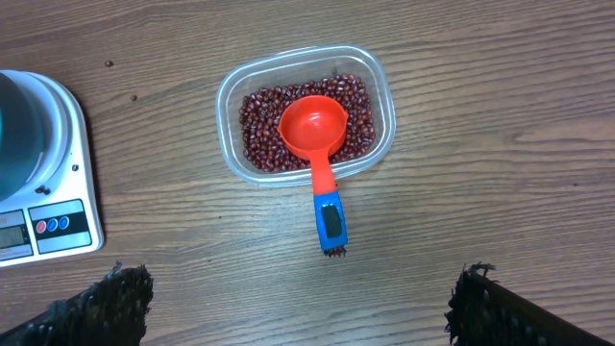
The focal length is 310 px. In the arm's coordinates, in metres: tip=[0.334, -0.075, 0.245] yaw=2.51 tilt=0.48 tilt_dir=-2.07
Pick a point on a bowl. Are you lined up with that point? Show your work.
Bowl: at (295, 66)
Spot straight below the gripper: (319, 223)
Error right in the picture: about -0.024 m
Error up in the picture: about 0.141 m
Picture right, in the arm's axes = (cos(yaw), sin(yaw)) = (cos(2.51), sin(2.51)) = (-0.807, 0.590)
Picture up, in the arm's axes = (-sin(yaw), cos(yaw)) = (-0.590, -0.807)
Move = error right * picture right + error up * picture up = -0.024 * (-0.807, 0.590) + 0.141 * (-0.590, -0.807) = (-0.064, -0.128) m
Target = tip + move = (0.334, -0.075) + (-0.064, -0.128) = (0.270, -0.203) m
Distance to move = sqrt((-0.064)^2 + (-0.128)^2) = 0.143 m
Lined up (within 0.02 m)? 0.143 >= 0.02, so no
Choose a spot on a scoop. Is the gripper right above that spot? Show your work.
Scoop: at (314, 116)
Spot straight below the gripper: (319, 223)
Error right in the picture: about -0.007 m
Error up in the picture: about 0.100 m
Picture right, in the arm's axes = (cos(yaw), sin(yaw)) = (cos(2.51), sin(2.51)) = (-0.807, 0.590)
Picture up, in the arm's axes = (-sin(yaw), cos(yaw)) = (-0.590, -0.807)
Move = error right * picture right + error up * picture up = -0.007 * (-0.807, 0.590) + 0.100 * (-0.590, -0.807) = (-0.053, -0.085) m
Target = tip + move = (0.334, -0.075) + (-0.053, -0.085) = (0.281, -0.160) m
Distance to move = sqrt((-0.053)^2 + (-0.085)^2) = 0.100 m
Lined up (within 0.02 m)? 0.100 >= 0.02, so no
